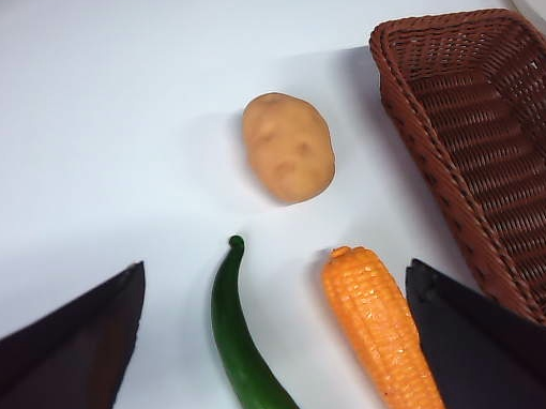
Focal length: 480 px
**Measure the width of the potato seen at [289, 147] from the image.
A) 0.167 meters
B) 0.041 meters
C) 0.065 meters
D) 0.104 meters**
C

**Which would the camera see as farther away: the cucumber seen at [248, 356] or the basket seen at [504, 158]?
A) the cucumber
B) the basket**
B

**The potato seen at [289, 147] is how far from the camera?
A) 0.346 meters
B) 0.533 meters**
A

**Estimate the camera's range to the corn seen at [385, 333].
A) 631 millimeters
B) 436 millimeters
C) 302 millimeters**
C

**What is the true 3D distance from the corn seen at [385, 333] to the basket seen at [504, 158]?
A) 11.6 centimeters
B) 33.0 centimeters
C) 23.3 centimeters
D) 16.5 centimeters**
C

